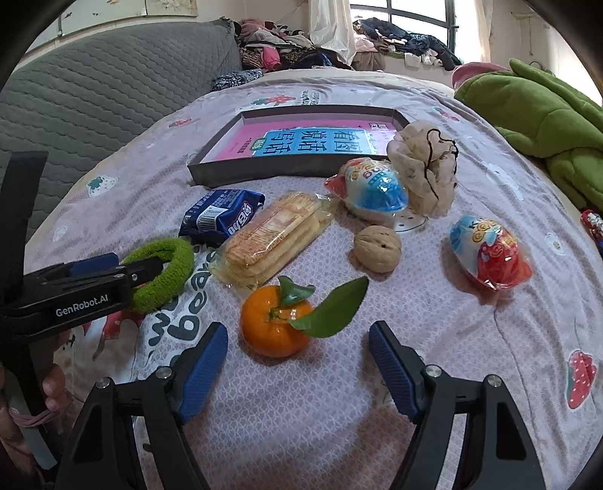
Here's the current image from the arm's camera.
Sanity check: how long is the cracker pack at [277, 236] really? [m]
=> 0.094m
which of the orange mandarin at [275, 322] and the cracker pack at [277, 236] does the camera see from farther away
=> The cracker pack
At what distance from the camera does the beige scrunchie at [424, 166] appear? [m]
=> 0.160m
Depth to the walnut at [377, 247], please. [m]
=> 0.142m
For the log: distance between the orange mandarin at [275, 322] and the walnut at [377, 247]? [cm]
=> 8.1cm
